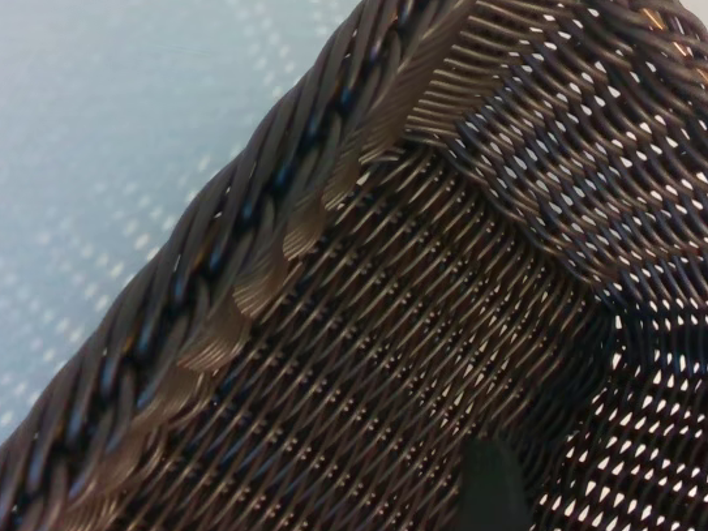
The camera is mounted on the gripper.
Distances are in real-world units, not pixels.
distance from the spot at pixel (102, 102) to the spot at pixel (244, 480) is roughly 5.7 inches
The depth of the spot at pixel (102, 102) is 9.7 inches.
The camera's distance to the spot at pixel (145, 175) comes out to 9.8 inches.
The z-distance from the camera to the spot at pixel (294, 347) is 10.3 inches.
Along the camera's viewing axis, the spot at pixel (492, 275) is 11.5 inches out.
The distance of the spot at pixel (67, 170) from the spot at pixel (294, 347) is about 4.0 inches.
